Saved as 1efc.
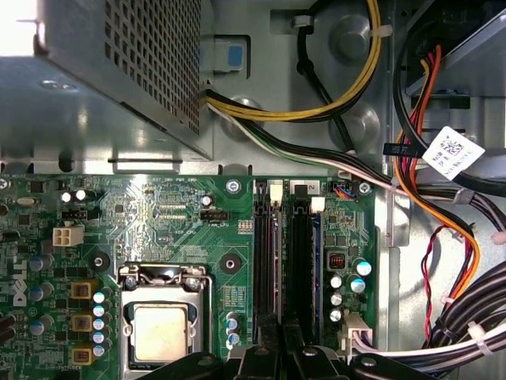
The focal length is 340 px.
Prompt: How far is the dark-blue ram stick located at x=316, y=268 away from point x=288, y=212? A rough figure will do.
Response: 3 cm

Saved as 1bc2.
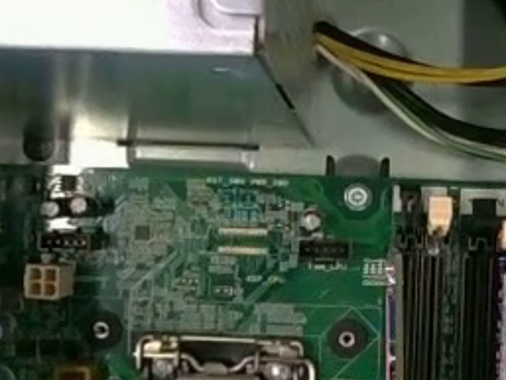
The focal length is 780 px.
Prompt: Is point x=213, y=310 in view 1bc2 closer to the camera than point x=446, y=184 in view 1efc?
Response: no

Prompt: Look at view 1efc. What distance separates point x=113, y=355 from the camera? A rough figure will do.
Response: 19 cm

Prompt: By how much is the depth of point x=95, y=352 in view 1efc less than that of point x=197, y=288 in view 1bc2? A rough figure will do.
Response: 6 cm

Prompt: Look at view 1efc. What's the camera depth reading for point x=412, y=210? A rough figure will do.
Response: 19 cm

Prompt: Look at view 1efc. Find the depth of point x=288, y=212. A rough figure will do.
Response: 18 cm

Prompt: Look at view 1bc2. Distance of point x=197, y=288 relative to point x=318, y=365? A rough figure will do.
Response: 4 cm

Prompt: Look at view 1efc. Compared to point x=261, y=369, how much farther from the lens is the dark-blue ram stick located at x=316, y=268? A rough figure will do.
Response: 7 cm

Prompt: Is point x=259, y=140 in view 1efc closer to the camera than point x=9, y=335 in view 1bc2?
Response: yes

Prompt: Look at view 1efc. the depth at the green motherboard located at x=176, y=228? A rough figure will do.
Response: 19 cm

